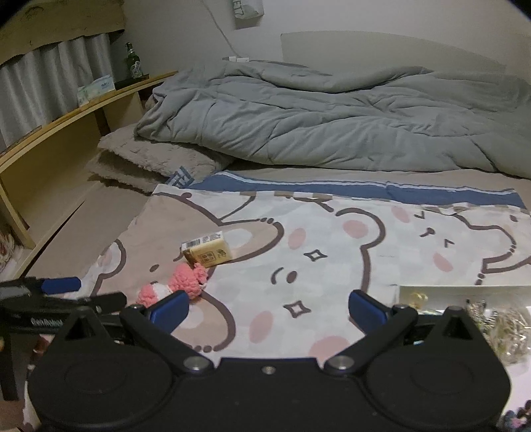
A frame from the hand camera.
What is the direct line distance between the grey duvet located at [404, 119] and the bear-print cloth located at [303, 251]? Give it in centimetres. 55.1 centimetres
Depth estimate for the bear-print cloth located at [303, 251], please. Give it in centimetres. 40.3 centimetres
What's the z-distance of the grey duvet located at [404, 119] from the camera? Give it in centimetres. 61.3 centimetres
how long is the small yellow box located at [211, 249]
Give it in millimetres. 75 millimetres
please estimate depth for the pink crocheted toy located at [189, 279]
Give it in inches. 13.7 inches
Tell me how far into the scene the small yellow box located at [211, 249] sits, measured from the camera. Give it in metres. 0.394 metres
